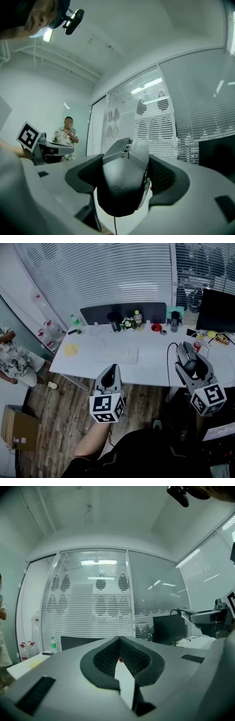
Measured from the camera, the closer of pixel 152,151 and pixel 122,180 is pixel 122,180.
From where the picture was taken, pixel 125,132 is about 39.3 inches away.
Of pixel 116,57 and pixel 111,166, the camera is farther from pixel 116,57.
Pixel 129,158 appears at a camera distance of 3.2 inches.
